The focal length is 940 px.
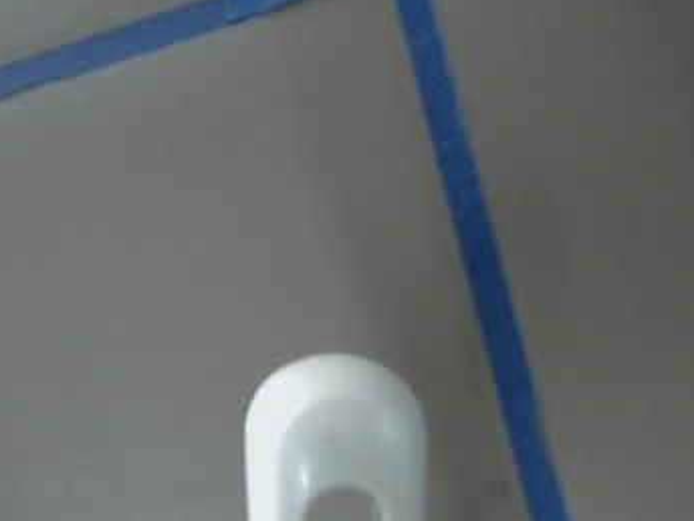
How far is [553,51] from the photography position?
0.871ft

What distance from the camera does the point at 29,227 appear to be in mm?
267

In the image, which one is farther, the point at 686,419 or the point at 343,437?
the point at 686,419

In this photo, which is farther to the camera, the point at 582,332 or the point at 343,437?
the point at 582,332

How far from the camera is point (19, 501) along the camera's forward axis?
0.26m

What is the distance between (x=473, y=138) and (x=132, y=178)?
0.315ft

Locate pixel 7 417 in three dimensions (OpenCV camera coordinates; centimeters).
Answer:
(-9.9, 4.5, 26.2)

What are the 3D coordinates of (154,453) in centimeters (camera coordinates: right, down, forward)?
(-5.5, 5.5, 25.9)

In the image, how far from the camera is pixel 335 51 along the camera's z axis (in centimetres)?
26.8

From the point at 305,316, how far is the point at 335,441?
0.13m

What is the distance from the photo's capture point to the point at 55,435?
10.28 inches

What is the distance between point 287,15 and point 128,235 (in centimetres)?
7.7

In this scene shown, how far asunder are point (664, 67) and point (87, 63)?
15.9 cm

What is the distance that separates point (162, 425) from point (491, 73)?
0.13 m

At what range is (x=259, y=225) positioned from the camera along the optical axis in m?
0.26

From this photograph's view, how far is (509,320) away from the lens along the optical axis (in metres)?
0.26

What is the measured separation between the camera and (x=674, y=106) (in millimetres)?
263

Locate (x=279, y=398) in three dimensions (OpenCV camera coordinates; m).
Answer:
(-0.010, 0.021, 0.140)

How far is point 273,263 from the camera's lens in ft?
0.86
